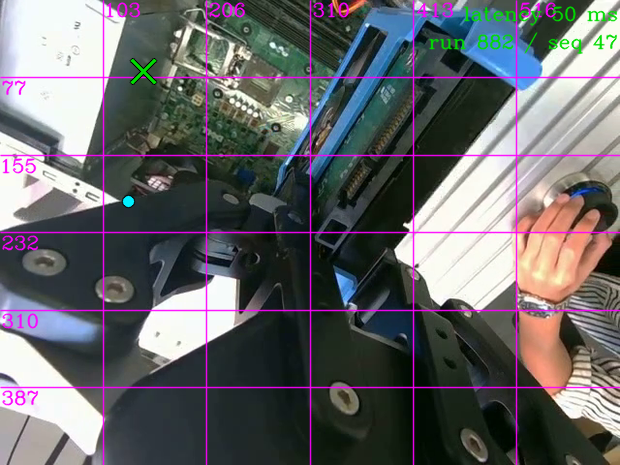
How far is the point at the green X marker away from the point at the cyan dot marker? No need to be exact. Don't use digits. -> thirty-two centimetres
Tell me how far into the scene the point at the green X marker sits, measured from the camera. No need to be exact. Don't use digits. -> thirty-five centimetres
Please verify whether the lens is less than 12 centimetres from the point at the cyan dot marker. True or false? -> true
